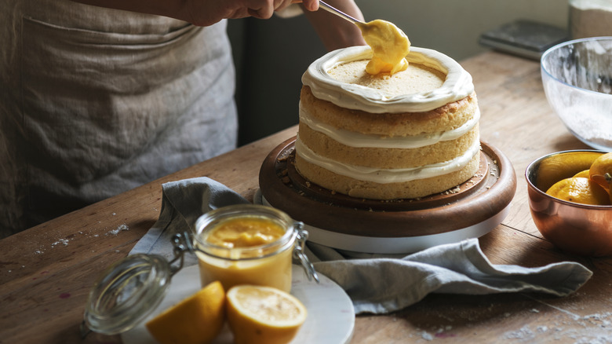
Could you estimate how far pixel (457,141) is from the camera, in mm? Around 904 mm
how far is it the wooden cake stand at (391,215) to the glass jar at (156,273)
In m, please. Around 0.227 m
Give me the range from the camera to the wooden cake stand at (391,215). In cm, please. Around 86.8 cm
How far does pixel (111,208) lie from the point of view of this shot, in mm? Around 998 mm
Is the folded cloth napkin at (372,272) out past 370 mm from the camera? Yes
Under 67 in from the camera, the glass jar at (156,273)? Yes
